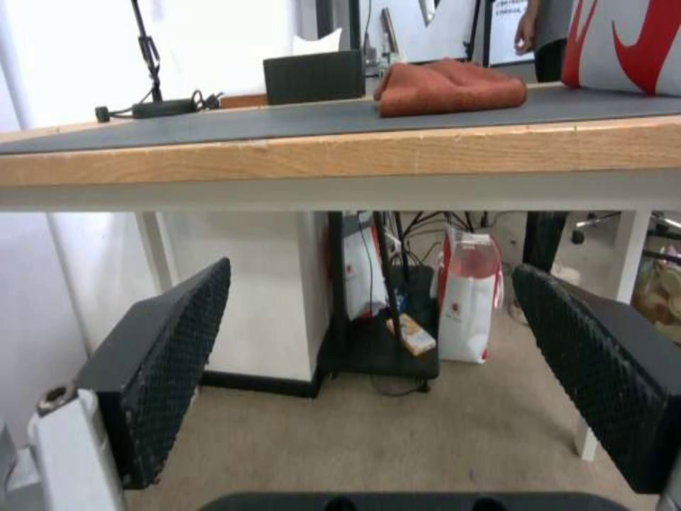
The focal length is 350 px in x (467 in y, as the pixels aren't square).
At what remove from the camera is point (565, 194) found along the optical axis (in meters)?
0.247

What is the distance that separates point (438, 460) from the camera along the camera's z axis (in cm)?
97.9

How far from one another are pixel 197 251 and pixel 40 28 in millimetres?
679

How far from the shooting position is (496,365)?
48.91 inches

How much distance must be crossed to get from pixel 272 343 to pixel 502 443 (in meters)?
0.748

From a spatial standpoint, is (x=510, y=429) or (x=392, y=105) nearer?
(x=392, y=105)

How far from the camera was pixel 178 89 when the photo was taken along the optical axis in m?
1.006

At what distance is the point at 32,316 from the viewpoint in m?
1.149

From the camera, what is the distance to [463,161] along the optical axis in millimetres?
247

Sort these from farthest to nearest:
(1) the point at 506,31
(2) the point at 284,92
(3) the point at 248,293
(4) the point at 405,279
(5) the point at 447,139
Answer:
(1) the point at 506,31 → (4) the point at 405,279 → (3) the point at 248,293 → (2) the point at 284,92 → (5) the point at 447,139

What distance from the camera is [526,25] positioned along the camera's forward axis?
54.17 inches

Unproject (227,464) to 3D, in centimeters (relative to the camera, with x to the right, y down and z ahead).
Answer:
(-34.1, 46.7, 103.9)

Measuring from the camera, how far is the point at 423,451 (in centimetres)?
101.0

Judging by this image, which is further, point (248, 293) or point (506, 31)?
point (506, 31)

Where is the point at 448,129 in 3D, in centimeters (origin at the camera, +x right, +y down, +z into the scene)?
(8.1, -7.2, 25.9)

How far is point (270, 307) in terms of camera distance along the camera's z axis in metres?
1.131

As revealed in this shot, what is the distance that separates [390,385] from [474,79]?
0.985 m

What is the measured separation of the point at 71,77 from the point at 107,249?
423 mm

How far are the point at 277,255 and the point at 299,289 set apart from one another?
10.4 centimetres

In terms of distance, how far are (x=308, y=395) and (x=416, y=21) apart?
7.252ft

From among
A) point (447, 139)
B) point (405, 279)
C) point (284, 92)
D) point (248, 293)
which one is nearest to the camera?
point (447, 139)

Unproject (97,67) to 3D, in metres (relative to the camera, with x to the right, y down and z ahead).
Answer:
(-0.738, -0.432, 1.044)

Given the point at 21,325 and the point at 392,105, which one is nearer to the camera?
the point at 392,105
